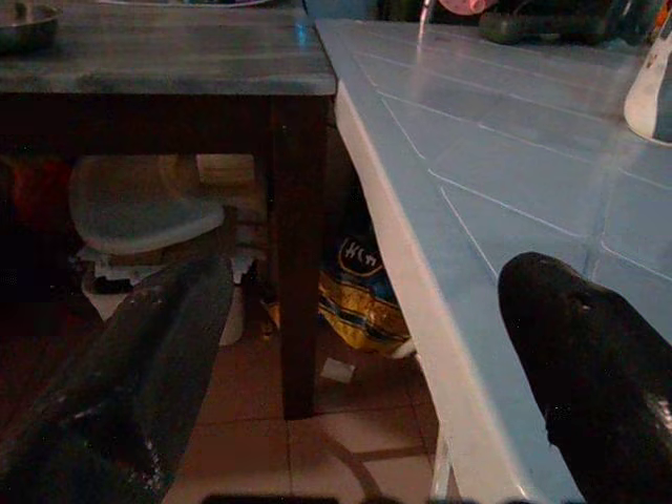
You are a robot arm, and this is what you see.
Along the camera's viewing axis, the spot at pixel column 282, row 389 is 78.4 centimetres out.
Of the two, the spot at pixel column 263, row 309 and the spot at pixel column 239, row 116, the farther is the spot at pixel column 263, row 309.
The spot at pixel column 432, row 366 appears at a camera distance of 17.2 centimetres.
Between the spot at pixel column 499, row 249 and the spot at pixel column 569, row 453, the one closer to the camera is the spot at pixel column 569, row 453.
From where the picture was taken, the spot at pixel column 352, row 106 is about 36.2 centimetres away.
